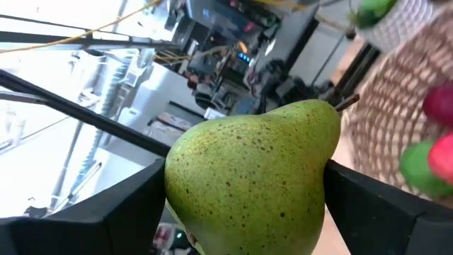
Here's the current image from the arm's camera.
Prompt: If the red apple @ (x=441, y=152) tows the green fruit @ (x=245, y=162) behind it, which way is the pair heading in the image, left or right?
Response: right

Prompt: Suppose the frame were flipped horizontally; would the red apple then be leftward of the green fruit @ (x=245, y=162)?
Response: yes

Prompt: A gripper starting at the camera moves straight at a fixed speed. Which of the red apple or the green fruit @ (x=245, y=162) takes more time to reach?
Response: the red apple

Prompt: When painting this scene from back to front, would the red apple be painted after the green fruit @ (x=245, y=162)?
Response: no

